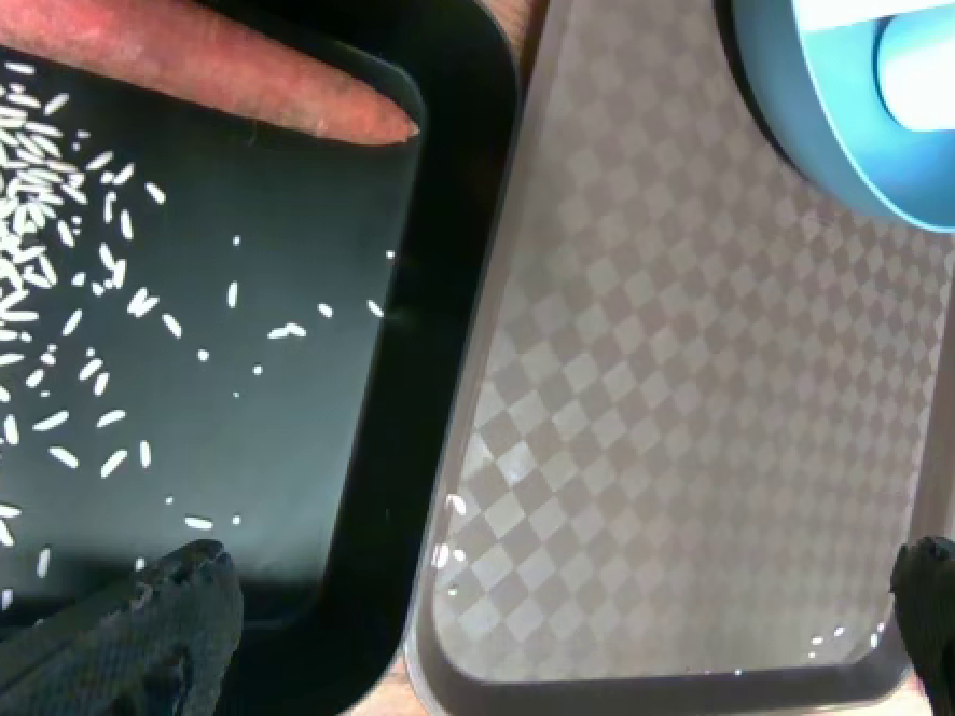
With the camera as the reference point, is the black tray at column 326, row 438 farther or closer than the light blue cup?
closer
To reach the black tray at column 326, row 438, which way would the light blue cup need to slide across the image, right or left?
left
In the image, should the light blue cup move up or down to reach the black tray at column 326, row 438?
down
